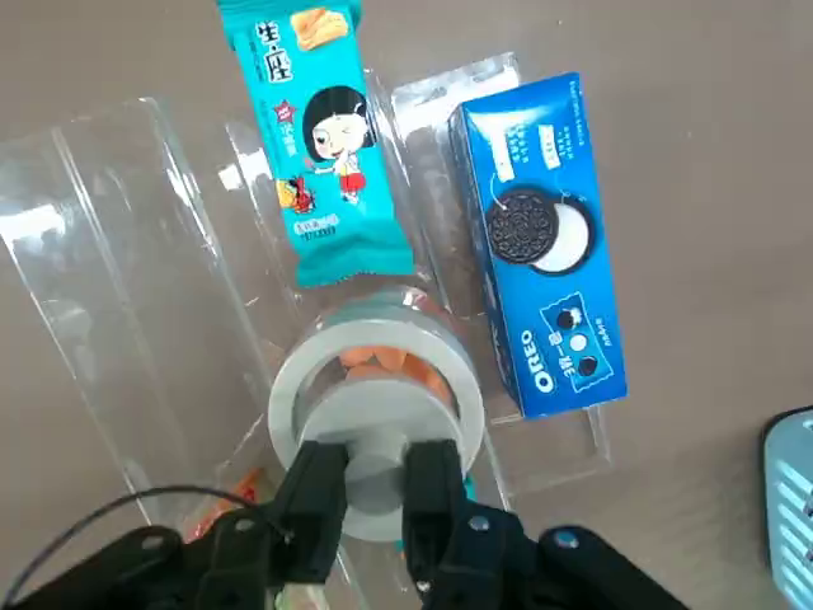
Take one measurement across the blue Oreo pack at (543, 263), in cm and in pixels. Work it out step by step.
Real size: about 17.1 cm
Edges: (511, 91), (571, 408)
Size in pixels = sqrt((571 - 511)^2 + (408 - 91)^2) = 323 px
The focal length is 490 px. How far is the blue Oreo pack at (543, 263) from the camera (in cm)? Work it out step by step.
Depth = focal length * real size / size in pixels = 490 * 17.1 / 323 = 25.9 cm
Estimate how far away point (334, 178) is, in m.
0.203
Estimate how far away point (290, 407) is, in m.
0.178
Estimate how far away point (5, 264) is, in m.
0.331
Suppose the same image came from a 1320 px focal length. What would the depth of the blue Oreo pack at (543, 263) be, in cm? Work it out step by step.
Depth = focal length * real size / size in pixels = 1320 * 17.1 / 323 = 69.9 cm
